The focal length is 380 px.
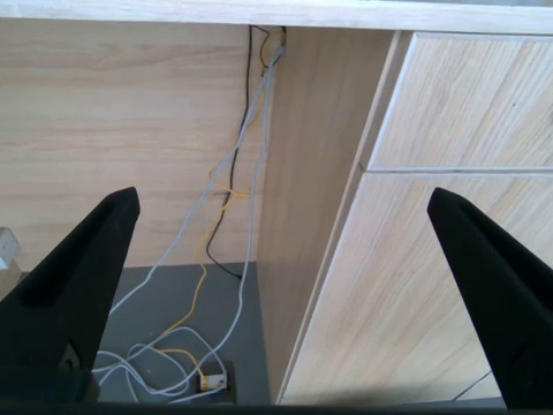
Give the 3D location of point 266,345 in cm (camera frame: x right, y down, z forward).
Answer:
(-2.9, 36.3, 99.1)

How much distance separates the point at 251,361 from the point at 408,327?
1.726 ft

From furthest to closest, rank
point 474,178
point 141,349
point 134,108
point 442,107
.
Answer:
point 141,349 > point 134,108 > point 474,178 > point 442,107

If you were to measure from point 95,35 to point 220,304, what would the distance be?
731mm

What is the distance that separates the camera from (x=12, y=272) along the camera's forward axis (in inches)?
39.96

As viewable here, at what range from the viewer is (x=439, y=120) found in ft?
1.109

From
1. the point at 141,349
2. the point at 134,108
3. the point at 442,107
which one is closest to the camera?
the point at 442,107

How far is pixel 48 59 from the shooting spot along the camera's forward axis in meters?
0.692

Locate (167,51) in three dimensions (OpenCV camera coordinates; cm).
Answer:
(-20.5, -28.9, 71.0)

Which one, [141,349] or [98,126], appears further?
[141,349]

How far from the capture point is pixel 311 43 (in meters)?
0.512

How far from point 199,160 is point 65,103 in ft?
0.982

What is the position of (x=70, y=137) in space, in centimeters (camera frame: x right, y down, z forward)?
(-44.8, -15.0, 81.0)

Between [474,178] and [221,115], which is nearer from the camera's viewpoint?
[474,178]

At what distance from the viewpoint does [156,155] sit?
0.866 meters

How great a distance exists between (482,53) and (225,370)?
91.0 cm

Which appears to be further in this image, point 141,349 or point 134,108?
point 141,349

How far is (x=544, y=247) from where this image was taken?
53.1 cm

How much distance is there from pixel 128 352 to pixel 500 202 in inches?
36.20

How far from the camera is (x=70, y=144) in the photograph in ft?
2.695

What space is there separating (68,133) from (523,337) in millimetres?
895

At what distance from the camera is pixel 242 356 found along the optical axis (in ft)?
3.277

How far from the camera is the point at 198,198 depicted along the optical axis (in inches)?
38.40
